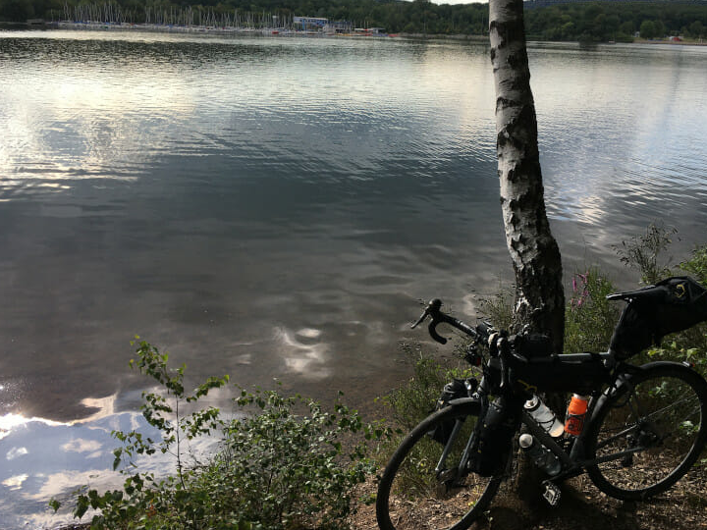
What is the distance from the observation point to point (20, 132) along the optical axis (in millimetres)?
25684

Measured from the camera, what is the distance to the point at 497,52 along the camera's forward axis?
13.8 feet

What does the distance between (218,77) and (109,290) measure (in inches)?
1712

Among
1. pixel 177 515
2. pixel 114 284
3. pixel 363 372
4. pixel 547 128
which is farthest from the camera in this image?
pixel 547 128

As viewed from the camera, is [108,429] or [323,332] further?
[323,332]

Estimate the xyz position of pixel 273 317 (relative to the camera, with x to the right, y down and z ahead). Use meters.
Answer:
(-1.44, 0.95, 10.61)

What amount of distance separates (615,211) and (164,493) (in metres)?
16.3

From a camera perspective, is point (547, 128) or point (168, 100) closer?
point (547, 128)

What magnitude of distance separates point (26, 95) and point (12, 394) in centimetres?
3397

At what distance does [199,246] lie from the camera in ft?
46.8

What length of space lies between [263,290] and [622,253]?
8.19 metres

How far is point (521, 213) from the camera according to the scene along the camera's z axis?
4.23 meters

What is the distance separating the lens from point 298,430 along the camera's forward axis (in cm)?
411

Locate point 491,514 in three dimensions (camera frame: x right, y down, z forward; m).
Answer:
(0.95, 1.72, 4.03)

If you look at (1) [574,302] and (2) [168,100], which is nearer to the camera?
(1) [574,302]

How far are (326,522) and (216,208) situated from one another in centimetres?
1445

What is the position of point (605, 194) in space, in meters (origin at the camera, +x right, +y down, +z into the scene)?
(8.14, -2.27, 18.74)

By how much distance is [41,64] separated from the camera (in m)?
56.3

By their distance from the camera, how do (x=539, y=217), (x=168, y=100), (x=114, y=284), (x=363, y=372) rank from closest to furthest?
(x=539, y=217) → (x=363, y=372) → (x=114, y=284) → (x=168, y=100)

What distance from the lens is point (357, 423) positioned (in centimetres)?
420

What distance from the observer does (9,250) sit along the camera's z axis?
1367 centimetres

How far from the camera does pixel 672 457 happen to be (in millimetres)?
4647

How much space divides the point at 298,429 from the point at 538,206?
7.68ft
